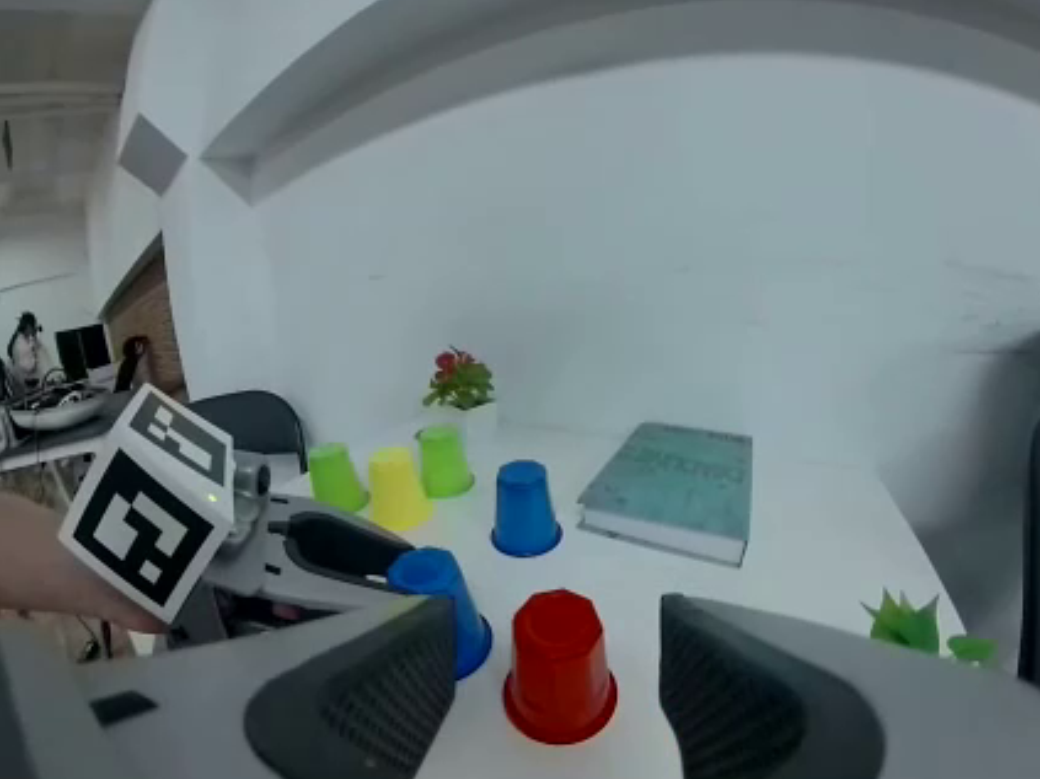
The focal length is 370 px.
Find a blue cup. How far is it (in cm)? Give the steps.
Position in the image: (527, 529)
Edge pixels: (527, 460), (527, 556)
Size in the image = 556 - 460 = 96 px
True size ≈ 9.2 cm
Distance = focal length * true size / size in the image = 370 * 9.2 / 96 = 35.5 cm
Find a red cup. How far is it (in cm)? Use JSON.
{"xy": [559, 696], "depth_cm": 17.4}
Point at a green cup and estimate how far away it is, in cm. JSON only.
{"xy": [443, 468], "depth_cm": 44.2}
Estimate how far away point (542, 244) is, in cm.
55.1
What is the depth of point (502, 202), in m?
0.55
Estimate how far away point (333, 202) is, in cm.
70.1
